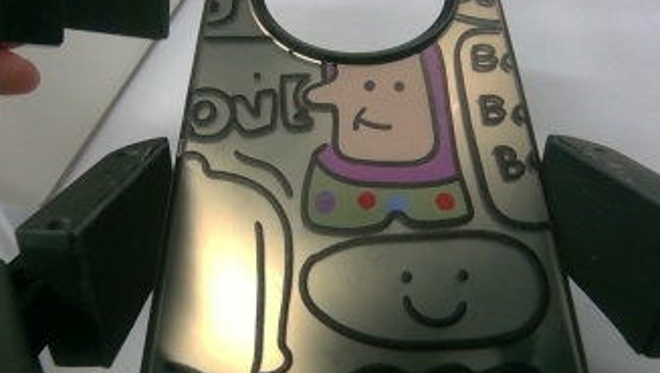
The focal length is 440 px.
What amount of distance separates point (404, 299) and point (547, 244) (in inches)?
1.10

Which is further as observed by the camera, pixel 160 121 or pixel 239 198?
pixel 160 121

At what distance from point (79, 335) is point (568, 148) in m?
0.090

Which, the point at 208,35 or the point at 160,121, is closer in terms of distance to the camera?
the point at 208,35

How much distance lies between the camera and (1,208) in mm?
343

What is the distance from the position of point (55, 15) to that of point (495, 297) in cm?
9.9

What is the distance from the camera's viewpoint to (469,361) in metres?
0.070

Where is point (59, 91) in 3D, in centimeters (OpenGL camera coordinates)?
(-17.9, 6.3, -28.4)

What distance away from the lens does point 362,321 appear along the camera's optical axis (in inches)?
2.87

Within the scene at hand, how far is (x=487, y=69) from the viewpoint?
94mm

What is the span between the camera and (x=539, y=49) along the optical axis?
6.52 inches

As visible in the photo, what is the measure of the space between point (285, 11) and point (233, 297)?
8.90 inches

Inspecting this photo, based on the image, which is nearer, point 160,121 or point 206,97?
point 206,97

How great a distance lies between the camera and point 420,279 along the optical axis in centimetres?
7.6

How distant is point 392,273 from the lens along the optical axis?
0.249ft

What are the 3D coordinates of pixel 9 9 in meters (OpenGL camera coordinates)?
(-0.059, 0.033, -0.079)

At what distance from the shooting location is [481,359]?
70 mm
